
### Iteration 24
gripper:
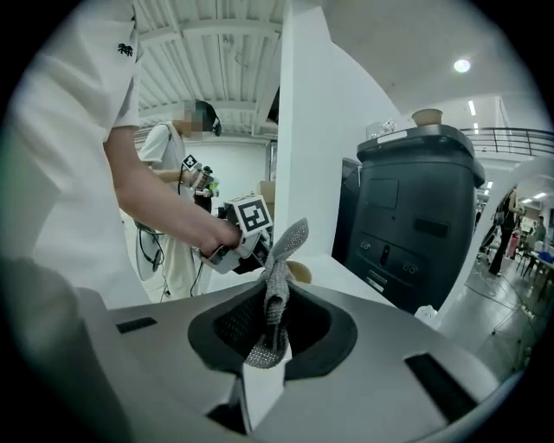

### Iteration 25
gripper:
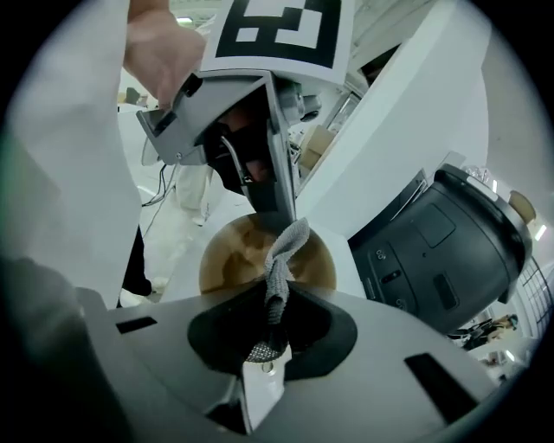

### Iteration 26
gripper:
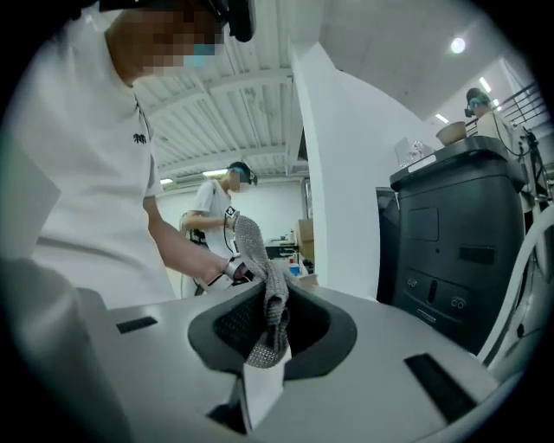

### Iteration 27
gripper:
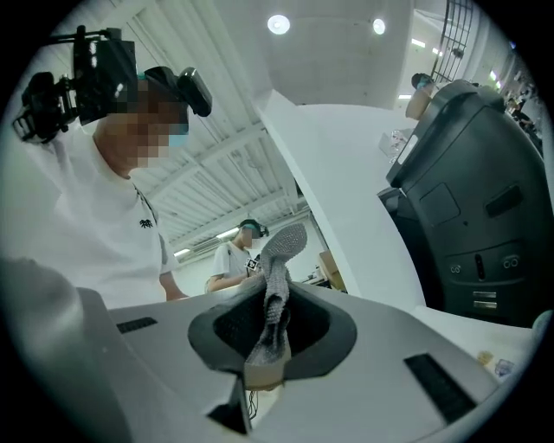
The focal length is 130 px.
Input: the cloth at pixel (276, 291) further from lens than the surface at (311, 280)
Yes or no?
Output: no
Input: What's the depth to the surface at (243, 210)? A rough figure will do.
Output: 308 centimetres
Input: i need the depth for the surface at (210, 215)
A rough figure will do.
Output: 301 centimetres
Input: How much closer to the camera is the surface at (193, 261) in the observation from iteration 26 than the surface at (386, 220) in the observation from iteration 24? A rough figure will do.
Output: 18 centimetres
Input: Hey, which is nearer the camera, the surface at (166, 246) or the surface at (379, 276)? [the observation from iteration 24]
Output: the surface at (379, 276)
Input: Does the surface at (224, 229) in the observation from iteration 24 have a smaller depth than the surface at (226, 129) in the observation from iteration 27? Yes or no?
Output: yes
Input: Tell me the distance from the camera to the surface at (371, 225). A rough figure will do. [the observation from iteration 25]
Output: 62 centimetres
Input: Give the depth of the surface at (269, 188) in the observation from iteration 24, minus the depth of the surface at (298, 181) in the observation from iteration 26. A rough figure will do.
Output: -206 centimetres
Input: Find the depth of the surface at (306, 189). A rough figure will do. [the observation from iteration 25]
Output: 59 centimetres
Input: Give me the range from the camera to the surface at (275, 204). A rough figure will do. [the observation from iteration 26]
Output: 363 centimetres
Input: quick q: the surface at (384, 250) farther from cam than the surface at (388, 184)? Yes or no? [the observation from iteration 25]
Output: yes
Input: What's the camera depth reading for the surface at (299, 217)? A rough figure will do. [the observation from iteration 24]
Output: 51 centimetres
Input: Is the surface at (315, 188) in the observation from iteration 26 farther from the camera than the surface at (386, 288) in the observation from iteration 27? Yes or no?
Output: yes
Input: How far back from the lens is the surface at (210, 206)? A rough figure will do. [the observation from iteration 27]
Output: 272 centimetres
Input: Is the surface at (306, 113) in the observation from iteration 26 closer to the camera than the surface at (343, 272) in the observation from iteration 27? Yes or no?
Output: no
